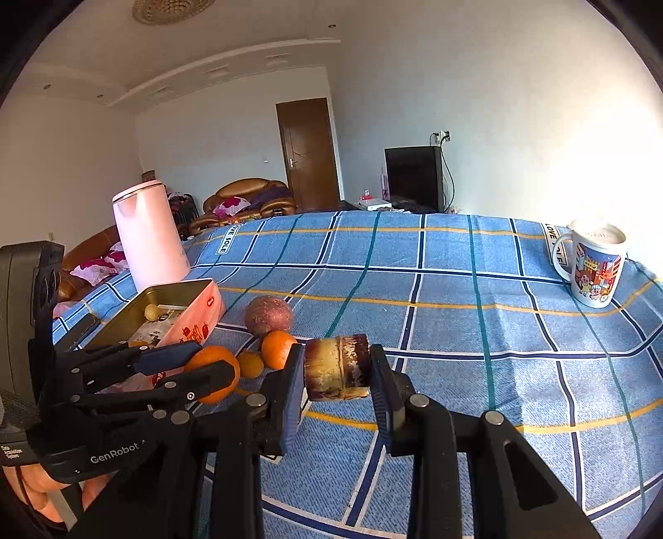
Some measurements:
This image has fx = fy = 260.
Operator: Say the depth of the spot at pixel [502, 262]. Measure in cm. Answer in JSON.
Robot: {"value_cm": 31.0}
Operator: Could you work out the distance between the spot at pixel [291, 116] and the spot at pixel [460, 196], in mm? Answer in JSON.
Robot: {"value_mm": 3510}
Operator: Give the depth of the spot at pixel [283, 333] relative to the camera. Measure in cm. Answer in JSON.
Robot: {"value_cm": 22.6}
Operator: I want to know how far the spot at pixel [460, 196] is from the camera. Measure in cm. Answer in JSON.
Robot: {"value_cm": 143.3}
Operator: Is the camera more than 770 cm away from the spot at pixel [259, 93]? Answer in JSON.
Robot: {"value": false}
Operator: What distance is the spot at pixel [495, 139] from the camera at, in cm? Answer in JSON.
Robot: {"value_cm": 98.1}
